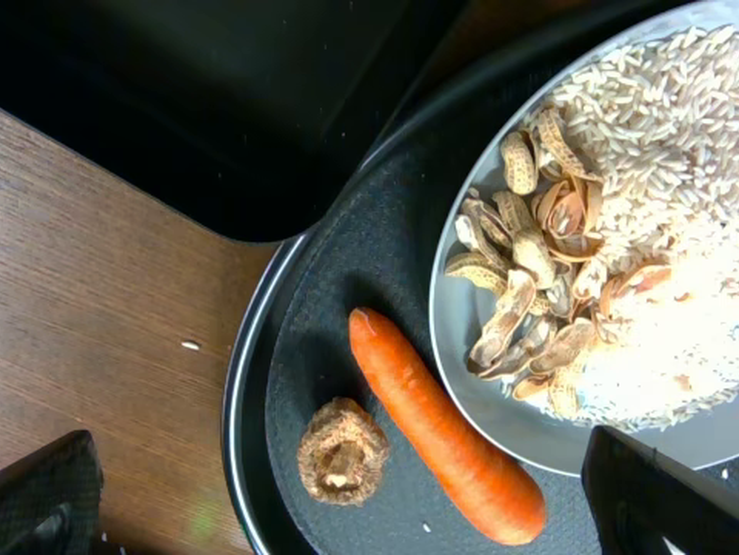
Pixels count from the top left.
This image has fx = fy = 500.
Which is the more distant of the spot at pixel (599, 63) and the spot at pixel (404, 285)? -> spot at pixel (404, 285)
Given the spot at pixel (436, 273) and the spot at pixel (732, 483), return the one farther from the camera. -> spot at pixel (732, 483)
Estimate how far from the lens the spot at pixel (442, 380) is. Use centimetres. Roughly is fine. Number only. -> 20
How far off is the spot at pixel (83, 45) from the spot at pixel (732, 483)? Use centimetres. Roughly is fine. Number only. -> 34
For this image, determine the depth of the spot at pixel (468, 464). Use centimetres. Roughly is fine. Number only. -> 20
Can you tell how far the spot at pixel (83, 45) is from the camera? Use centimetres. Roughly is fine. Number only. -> 16
